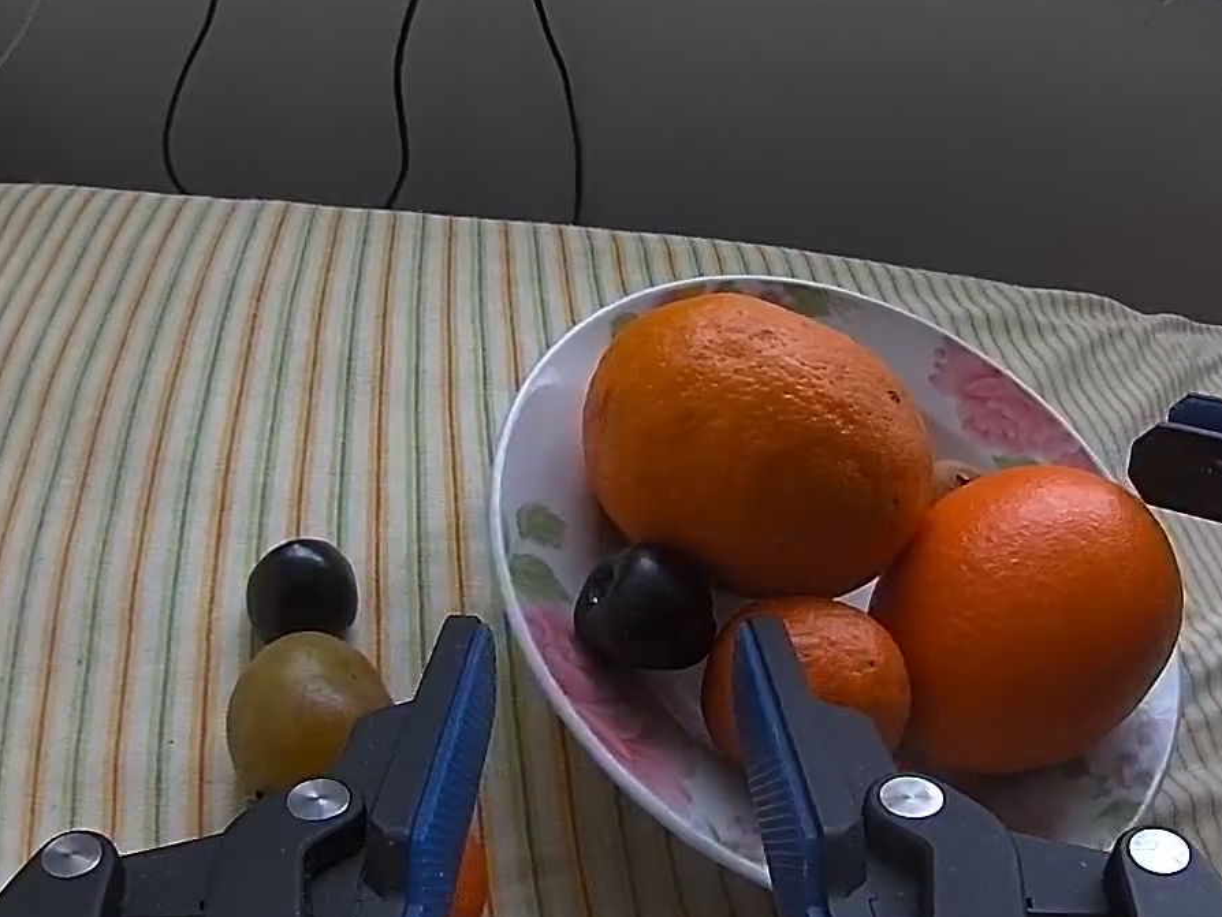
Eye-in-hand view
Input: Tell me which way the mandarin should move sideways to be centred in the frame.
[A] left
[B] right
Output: A
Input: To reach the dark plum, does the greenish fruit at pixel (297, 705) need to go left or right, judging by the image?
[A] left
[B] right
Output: B
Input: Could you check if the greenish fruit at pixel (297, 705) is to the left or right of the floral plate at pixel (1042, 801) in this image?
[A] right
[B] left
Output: B
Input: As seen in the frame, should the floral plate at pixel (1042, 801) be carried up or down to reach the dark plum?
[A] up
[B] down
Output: A
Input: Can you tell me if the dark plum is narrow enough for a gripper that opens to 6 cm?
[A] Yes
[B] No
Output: A
